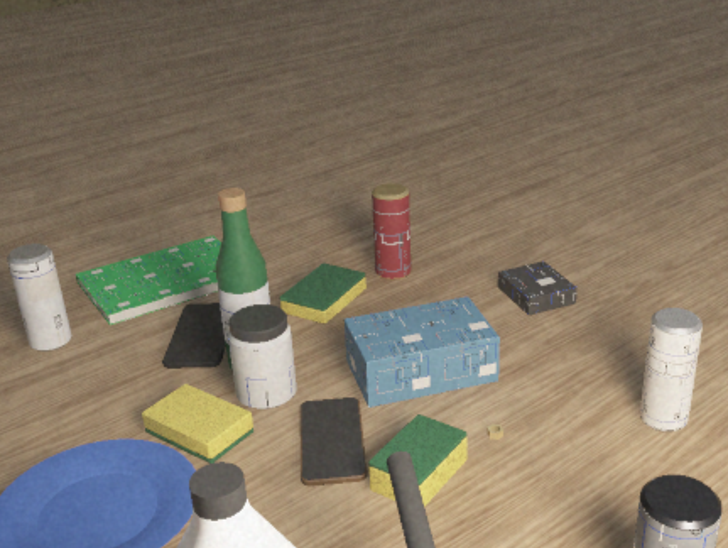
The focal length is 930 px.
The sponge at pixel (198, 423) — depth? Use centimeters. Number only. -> 103.2
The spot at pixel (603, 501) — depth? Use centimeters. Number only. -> 92.8
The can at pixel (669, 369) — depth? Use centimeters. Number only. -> 97.7
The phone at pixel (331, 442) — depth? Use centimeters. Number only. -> 102.3
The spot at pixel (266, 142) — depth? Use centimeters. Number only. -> 189.9
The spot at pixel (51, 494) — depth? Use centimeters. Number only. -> 97.7
